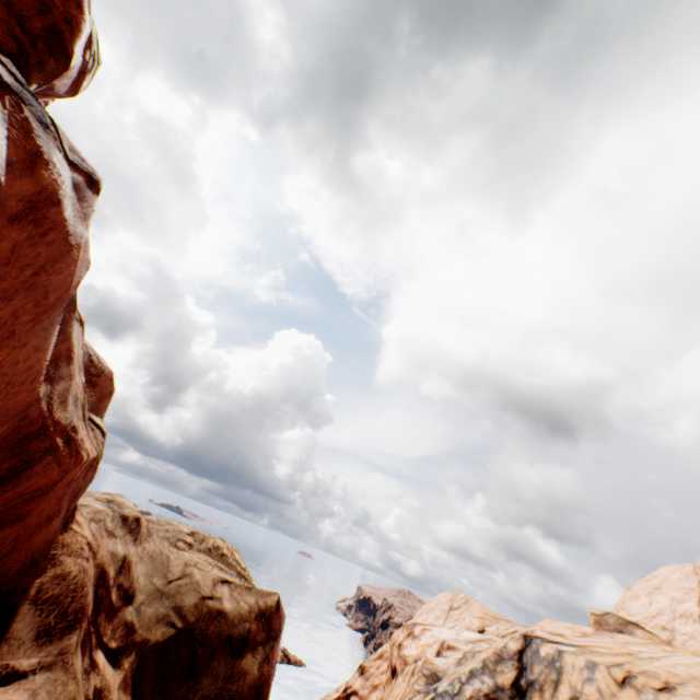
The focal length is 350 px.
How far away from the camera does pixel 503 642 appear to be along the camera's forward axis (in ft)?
70.5

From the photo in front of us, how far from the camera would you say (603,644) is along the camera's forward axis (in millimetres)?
18984

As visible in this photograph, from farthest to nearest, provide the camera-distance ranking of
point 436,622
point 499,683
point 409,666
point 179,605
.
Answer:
point 436,622, point 409,666, point 499,683, point 179,605

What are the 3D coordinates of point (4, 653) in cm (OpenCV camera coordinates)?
(-447, 393, 453)

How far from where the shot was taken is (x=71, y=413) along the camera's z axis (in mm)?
6246

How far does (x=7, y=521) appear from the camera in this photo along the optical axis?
484 centimetres

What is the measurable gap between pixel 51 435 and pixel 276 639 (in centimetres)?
841

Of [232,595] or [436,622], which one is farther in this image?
[436,622]

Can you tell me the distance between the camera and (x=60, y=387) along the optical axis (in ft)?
19.0

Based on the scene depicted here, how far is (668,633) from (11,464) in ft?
168

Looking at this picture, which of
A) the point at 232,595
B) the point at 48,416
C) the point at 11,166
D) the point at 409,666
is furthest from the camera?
the point at 409,666

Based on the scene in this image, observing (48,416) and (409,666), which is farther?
(409,666)

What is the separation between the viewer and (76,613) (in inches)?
214

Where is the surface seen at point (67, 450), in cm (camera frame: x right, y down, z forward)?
(-448, 159, 555)

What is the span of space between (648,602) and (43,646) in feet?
174

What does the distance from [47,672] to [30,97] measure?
684 cm

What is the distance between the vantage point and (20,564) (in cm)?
529

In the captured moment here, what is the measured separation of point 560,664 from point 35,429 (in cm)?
2465

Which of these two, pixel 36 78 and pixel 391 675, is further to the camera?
pixel 391 675

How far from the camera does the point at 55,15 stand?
4.19 metres

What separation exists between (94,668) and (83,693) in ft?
2.78

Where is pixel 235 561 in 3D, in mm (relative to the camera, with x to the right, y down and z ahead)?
(-4521, 8371, 13844)

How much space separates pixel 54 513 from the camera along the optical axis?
231 inches
